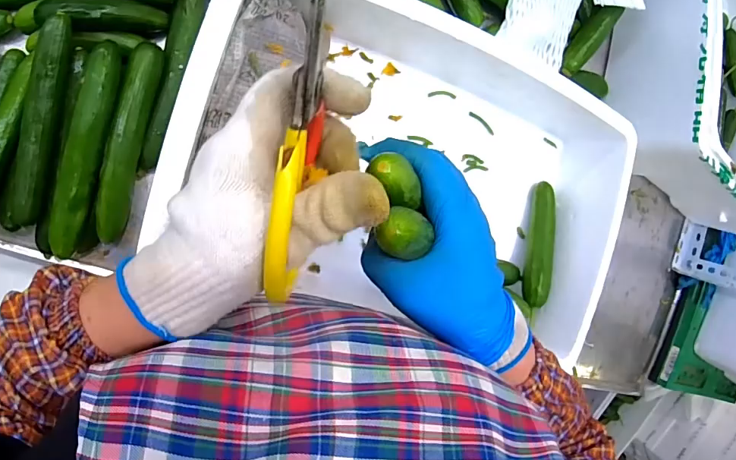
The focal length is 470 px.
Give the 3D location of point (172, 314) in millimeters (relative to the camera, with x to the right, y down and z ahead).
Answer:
(-95, 41, 211)

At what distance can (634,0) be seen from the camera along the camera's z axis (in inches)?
17.65

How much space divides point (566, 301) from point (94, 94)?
483 millimetres

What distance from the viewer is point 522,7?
17.55 inches

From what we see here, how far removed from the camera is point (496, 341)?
290 millimetres

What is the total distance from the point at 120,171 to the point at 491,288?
0.984 feet

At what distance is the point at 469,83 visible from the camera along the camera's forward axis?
0.48 meters

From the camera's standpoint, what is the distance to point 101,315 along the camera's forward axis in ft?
0.71

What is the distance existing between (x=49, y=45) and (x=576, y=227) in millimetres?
532

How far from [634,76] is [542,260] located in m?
0.29

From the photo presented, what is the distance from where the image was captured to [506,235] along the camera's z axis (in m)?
0.51

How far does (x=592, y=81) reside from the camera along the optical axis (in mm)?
522

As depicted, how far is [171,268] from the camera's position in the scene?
0.21 m

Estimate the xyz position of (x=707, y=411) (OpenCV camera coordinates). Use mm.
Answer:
(1069, 500, 1064)

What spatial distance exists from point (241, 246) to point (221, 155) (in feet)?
0.14

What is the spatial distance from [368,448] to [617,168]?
15.41 inches

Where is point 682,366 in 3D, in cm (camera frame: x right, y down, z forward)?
(55.6, 21.3, 64.7)

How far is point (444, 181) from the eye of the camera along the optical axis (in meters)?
0.28
